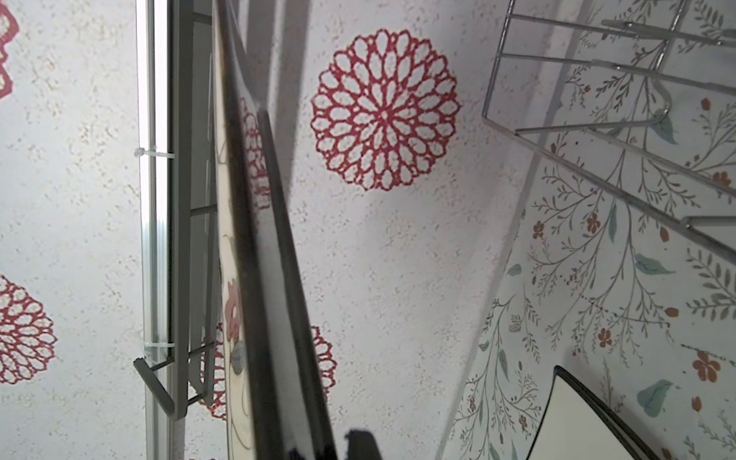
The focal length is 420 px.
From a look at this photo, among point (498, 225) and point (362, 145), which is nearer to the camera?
point (362, 145)

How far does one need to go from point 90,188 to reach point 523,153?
1.658ft

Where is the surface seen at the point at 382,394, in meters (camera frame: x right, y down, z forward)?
(0.017, 0.229, 0.648)

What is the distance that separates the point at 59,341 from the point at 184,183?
35.4 cm

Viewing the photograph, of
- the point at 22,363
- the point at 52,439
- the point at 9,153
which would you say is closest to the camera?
the point at 9,153

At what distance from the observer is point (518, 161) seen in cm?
52.7

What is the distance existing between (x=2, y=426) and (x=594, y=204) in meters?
0.792

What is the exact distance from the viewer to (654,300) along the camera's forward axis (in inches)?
13.04

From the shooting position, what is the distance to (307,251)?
21.17 inches

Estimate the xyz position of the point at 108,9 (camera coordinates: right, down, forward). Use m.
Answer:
(-0.258, -0.205, 0.386)

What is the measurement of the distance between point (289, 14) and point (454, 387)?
0.528 meters

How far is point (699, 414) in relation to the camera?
29.5cm

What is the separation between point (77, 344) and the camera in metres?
0.526

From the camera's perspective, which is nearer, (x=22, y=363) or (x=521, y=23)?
(x=521, y=23)

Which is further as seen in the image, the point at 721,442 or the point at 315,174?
the point at 315,174

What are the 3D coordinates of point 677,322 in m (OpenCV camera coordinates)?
(0.205, 0.057, 0.314)

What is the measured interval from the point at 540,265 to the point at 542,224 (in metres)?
0.040

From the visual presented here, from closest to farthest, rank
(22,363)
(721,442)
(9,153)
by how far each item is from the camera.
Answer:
(721,442)
(9,153)
(22,363)

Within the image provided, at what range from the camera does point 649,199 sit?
1.129ft

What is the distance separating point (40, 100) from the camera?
405mm

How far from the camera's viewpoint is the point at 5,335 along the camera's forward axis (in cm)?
50.3

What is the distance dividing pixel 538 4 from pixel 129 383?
0.673 meters

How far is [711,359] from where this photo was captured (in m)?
0.291
